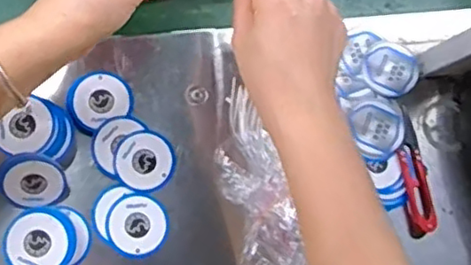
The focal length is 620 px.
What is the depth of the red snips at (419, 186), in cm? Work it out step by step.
Edges: (406, 144), (424, 235)
Physical size ≈ 7.8 cm
Size in pixels = √((424 − 406)² + (235 − 144)²) = 93 px
Depth = focal length × physical size ÷ size in pixels = 620 × 7.8 ÷ 93 = 52.0 cm
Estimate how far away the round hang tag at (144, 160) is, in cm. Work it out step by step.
Edges: (113, 160), (175, 160)
Physical size ≈ 5.0 cm
Size in pixels = 175 − 113 = 62 px
Depth = focal length × physical size ÷ size in pixels = 620 × 5.0 ÷ 62 = 50.0 cm
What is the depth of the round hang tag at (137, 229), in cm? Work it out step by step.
Edges: (137, 193), (137, 258)
Physical size ≈ 5.1 cm
Size in pixels = 258 − 193 = 65 px
Depth = focal length × physical size ÷ size in pixels = 620 × 5.1 ÷ 65 = 48.6 cm
